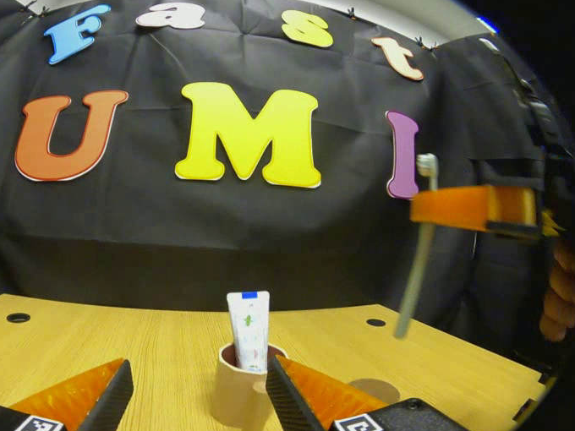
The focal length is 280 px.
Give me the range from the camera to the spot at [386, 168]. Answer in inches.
28.8 inches
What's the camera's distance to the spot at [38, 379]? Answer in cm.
15.3 centimeters
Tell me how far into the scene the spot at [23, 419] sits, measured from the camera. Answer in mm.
28 millimeters
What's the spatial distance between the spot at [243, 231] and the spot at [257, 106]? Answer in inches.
13.9 inches
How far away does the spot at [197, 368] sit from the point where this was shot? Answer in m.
0.304 meters
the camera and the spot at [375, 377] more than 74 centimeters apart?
no
